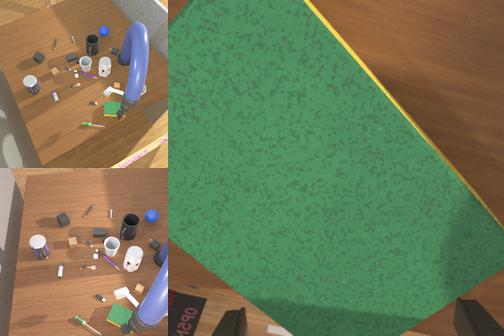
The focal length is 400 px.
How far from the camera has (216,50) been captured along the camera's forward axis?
0.088 meters

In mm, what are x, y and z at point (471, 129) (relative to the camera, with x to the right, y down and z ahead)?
(45, -13, 136)

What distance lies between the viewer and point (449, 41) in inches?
4.87

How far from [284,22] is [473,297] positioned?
0.133 meters

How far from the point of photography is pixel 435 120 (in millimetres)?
134

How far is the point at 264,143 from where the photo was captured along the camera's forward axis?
0.320ft

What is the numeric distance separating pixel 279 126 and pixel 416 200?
4.0 centimetres

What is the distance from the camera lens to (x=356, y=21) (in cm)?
12.1

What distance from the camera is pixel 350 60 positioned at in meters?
0.090

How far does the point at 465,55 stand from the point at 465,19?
0.011 metres

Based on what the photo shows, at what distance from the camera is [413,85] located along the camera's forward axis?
0.129 metres

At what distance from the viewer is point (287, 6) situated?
0.085 m

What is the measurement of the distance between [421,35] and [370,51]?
0.63 inches

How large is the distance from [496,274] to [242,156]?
0.116 m

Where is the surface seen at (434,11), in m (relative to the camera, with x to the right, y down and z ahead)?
(0.029, -0.047, 0.120)

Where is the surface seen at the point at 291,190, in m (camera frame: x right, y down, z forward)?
(-0.012, 0.006, 0.103)

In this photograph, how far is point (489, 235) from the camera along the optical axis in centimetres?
11.0
